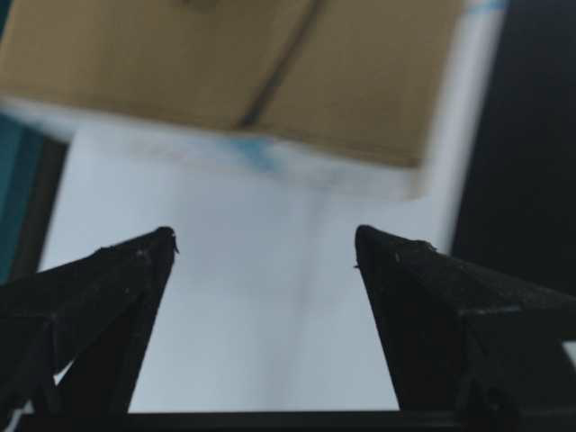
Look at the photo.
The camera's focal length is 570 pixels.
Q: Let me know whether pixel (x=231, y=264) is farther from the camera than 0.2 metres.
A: Yes
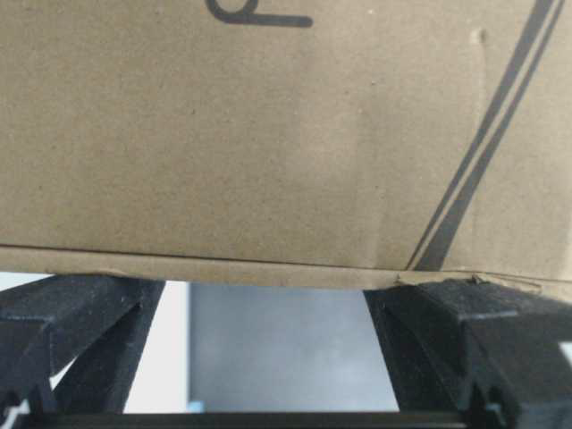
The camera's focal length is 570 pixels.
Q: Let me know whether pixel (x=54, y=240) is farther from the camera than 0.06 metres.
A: Yes
